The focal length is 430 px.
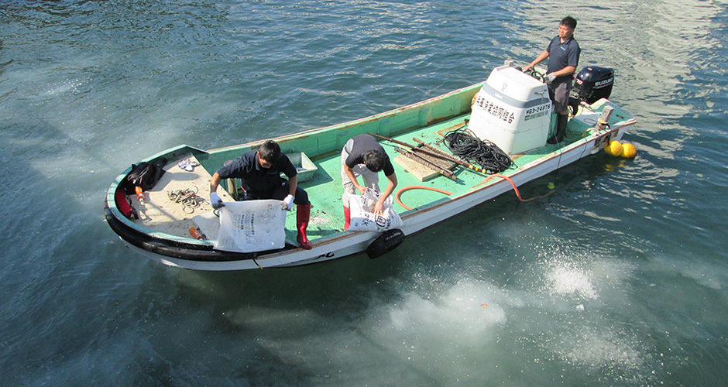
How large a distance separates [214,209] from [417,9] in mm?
14777

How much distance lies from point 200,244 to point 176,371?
5.42ft

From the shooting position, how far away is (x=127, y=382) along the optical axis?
207 inches

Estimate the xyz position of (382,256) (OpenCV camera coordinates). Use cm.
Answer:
(30, 102, 693)

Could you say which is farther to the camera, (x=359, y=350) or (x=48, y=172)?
(x=48, y=172)

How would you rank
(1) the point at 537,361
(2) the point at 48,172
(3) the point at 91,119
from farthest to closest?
(3) the point at 91,119
(2) the point at 48,172
(1) the point at 537,361

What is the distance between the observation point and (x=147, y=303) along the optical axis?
6.17 meters

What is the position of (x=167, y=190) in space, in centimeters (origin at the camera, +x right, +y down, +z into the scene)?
(-286, -5, 622)

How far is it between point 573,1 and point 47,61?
19879mm

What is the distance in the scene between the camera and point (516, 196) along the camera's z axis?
826cm

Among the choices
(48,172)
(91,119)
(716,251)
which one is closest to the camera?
(716,251)

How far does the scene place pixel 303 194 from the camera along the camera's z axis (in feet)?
18.7

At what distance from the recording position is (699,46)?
14.4 metres

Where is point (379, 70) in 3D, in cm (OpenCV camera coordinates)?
(48, -375, 1298)

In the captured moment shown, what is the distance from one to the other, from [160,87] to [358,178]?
7.53m

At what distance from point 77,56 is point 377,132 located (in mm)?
10718

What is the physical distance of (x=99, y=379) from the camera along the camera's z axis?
17.4ft

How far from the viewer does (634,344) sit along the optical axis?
583 centimetres

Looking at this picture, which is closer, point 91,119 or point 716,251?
point 716,251

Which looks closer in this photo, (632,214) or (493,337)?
(493,337)

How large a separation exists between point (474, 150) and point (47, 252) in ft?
24.4

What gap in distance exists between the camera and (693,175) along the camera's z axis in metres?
8.97

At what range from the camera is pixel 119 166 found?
8875 millimetres
